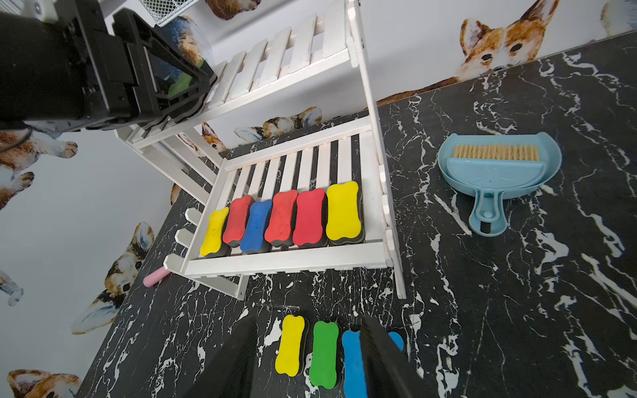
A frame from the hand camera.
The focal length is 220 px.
distance, fingertips to the light-blue dustpan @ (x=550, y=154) ... 0.432 metres
